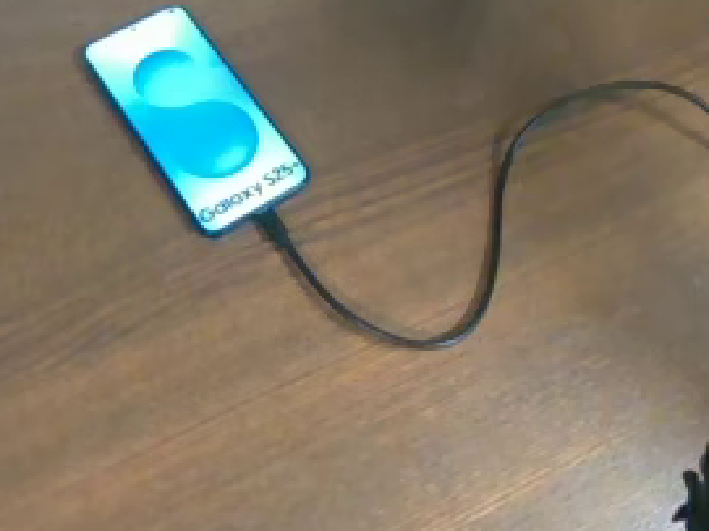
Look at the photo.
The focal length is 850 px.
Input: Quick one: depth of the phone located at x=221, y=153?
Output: 517 mm
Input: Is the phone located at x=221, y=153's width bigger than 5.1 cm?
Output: yes
